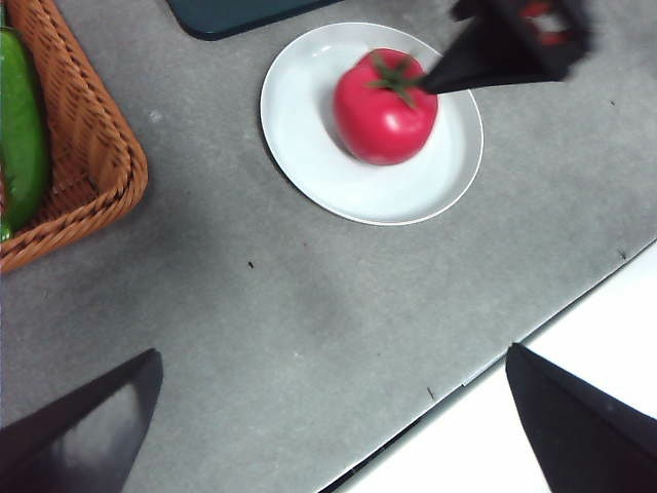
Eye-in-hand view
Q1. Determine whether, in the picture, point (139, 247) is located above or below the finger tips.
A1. above

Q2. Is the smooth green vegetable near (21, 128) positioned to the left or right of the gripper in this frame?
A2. left

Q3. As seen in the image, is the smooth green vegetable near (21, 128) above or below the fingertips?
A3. above

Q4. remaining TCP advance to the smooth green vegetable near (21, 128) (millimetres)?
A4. ~199 millimetres

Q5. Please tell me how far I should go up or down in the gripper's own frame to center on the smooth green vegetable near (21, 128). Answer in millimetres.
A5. up: 37 millimetres

